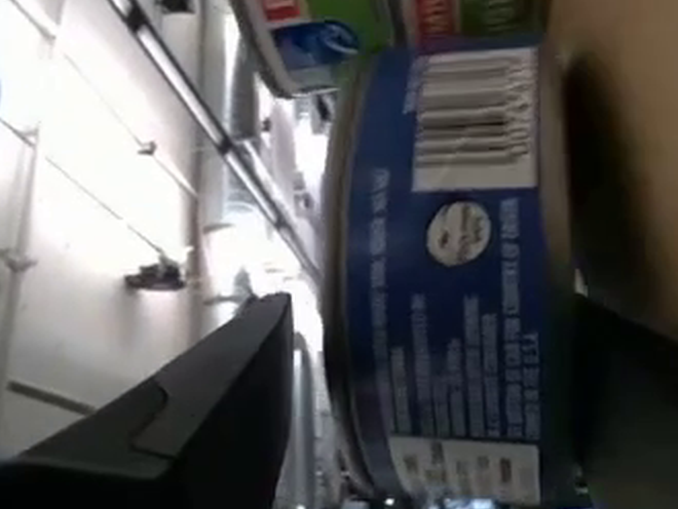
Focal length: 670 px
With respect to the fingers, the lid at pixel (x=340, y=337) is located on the left.
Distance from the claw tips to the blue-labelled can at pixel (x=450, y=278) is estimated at 1.7 cm.
